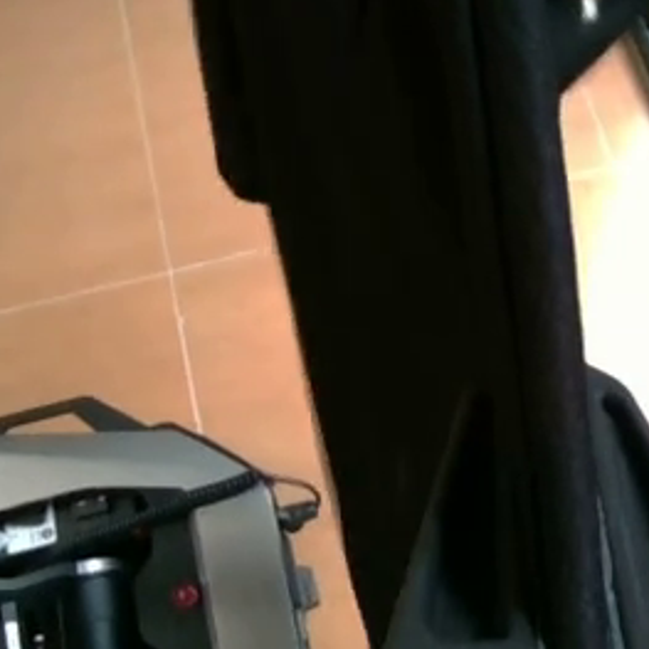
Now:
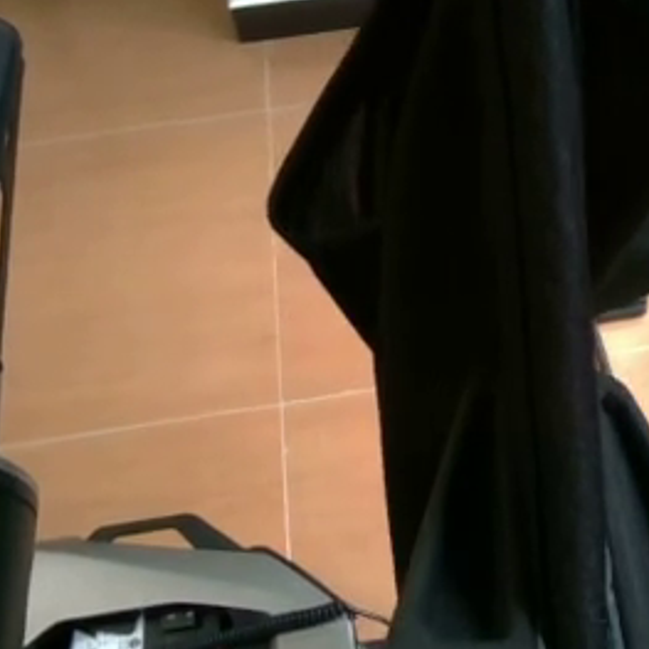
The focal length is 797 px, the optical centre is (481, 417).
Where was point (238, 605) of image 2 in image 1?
[150, 485]
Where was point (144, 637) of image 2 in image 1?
[56, 527]
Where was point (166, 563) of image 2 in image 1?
[67, 450]
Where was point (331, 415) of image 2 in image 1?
[228, 280]
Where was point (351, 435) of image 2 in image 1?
[247, 298]
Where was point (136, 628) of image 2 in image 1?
[47, 518]
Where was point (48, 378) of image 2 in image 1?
out of view
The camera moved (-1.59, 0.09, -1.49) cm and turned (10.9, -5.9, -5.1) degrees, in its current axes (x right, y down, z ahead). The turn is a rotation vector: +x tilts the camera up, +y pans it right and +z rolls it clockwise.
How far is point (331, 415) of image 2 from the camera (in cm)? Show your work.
In image 1: (228, 280)
Lens distortion: small
Without the rotation = (228, 280) rotated by (-10.9, 5.9, 5.1) degrees = (325, 417)
Parallax in x = 325 - 331 = -6 px, too small to triangulate
Depth ~ 135.9 cm
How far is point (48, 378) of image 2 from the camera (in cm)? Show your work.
In image 1: out of view, so can't triangulate
Depth ~ 144.0 cm
